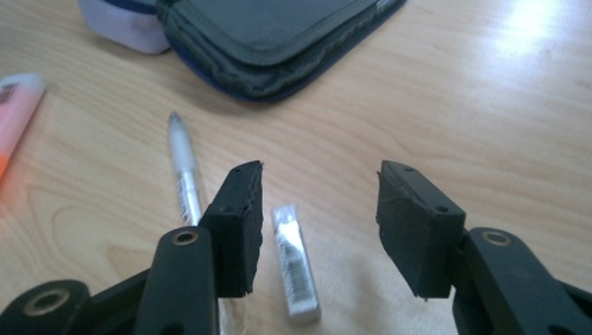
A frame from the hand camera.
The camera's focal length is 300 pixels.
closest to cam between the point at (380,116) and the point at (324,191)? -> The point at (324,191) is nearer.
distance from camera to the point at (53,145) in meters? -> Maybe 0.187m.
i need the depth for the point at (460,55)
[meters] -> Close to 0.218m.
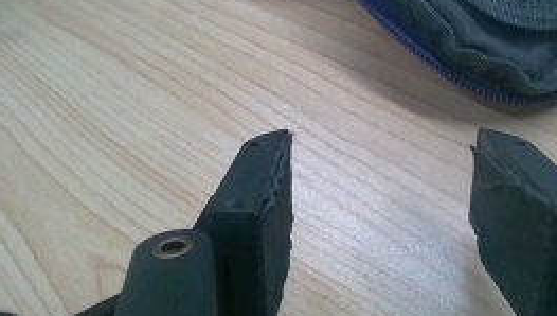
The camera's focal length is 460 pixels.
closest to cam between the point at (151,126) and the point at (382,264)? -> The point at (382,264) is nearer.
distance from camera to the point at (443,113) in meters? -> Maybe 0.142m.
i need the depth for the point at (166,198)
[meters] -> Close to 0.154m.
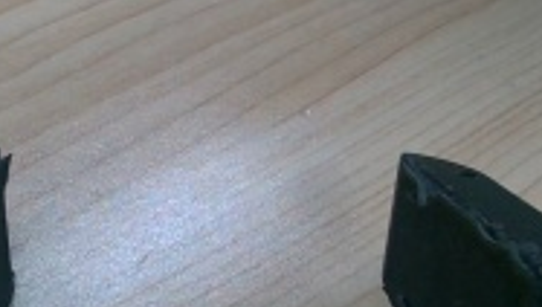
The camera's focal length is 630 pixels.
closest to cam between the point at (389,270) and the point at (340,7)? -> The point at (389,270) is nearer.
distance from camera to the point at (204,273) in meters? -> Maybe 0.111m.
i need the depth for the point at (314,253)
[meters] -> Close to 0.121m.
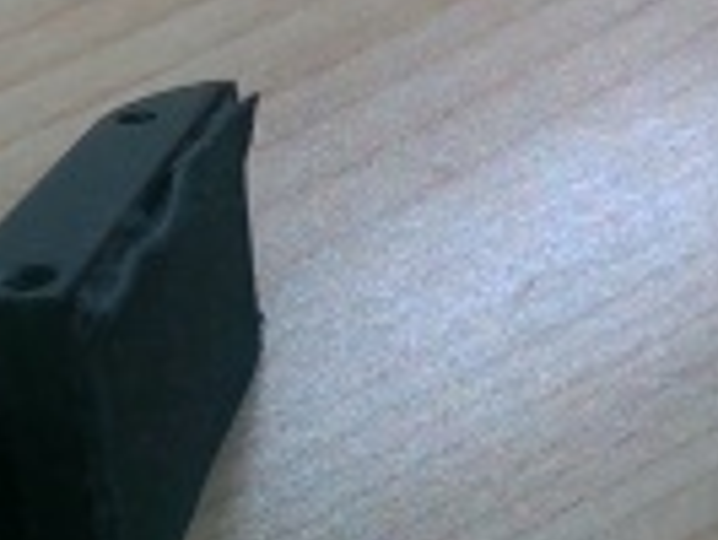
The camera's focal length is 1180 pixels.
closest to cam between the point at (35,305) and the point at (288,229)? -> The point at (35,305) is nearer.
distance from camera to the point at (207,35) in meters? -> Maybe 0.127m.
i need the depth for the point at (13,434)
[meters] -> Close to 0.072m.
